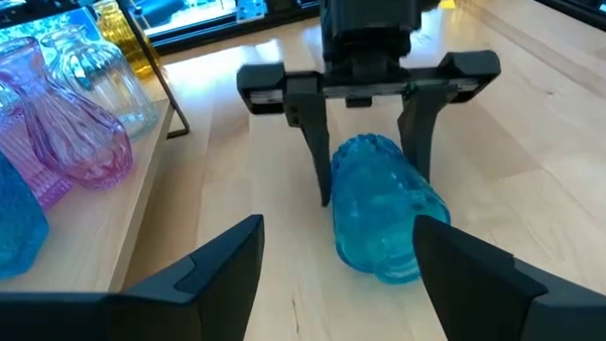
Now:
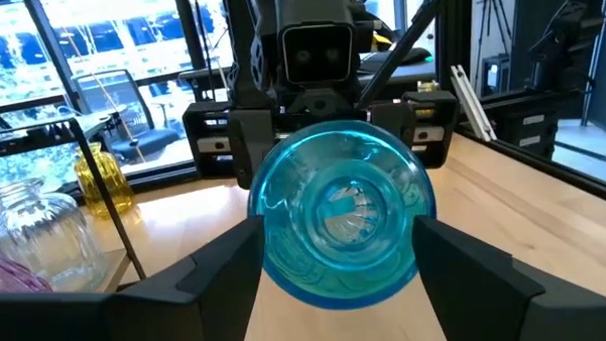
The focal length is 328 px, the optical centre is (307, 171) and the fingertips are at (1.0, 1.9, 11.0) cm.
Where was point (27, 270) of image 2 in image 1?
[99, 106]
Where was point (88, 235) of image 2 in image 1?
[137, 85]
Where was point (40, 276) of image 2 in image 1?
[110, 112]
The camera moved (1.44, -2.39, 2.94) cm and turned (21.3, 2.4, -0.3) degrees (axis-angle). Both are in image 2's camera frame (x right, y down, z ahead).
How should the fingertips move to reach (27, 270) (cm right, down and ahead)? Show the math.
In image 1: (99, 106)
Lens distortion: small
With the camera's turn undone = (99, 106) rotated by (-21.3, -2.4, 0.3) degrees = (80, 228)
Disparity in x = 80 - 27 = 53 px
Pixels from centre = 80 - 307 = -227 px
Depth = (focal length * move right - pixels from centre * move ahead) / disparity = (328 * 1.44 - (-227) * 2.94) / 53 = (472.32 - (-667.38)) / 53 = 1139.7 / 53 = 21.5 cm
Right of the camera ≈ -18.6 cm
Down from the camera ≈ 6.6 cm
From the fingertips = (right, down, depth) - fingertips = (-18.6, 6.6, 21.5) - (1.0, 1.9, 11.0) = (-19.6, 4.7, 10.5) cm
Is that point where the fingertips would close? no
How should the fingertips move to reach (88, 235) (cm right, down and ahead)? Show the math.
In image 1: (137, 85)
Lens distortion: small
With the camera's turn undone = (137, 85) rotated by (-21.3, -2.4, 0.3) degrees = (124, 208)
Disparity in x = 124 - 88 = 36 px
Pixels from centre = 124 - 307 = -183 px
Depth = (focal length * move right - pixels from centre * move ahead) / disparity = (328 * 1.44 - (-183) * 2.94) / 36 = (472.32 - (-538.02)) / 36 = 1010.34 / 36 = 28.1 cm
Right of the camera ≈ -19.0 cm
Down from the camera ≈ 5.6 cm
From the fingertips = (right, down, depth) - fingertips = (-19.0, 5.6, 28.1) - (1.0, 1.9, 11.0) = (-20.0, 3.7, 17.1) cm
Is that point where the fingertips would close? no
